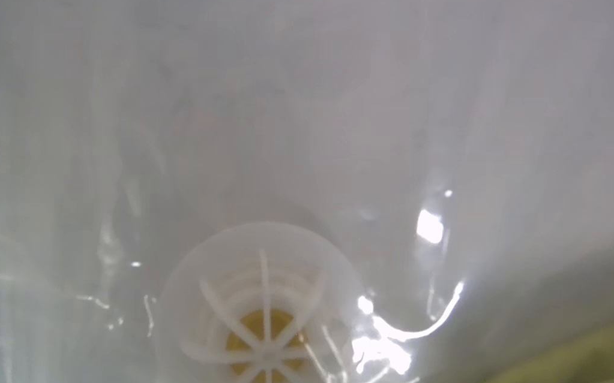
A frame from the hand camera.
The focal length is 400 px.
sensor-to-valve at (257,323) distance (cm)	10
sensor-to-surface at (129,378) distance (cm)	10
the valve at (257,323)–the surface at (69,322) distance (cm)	5
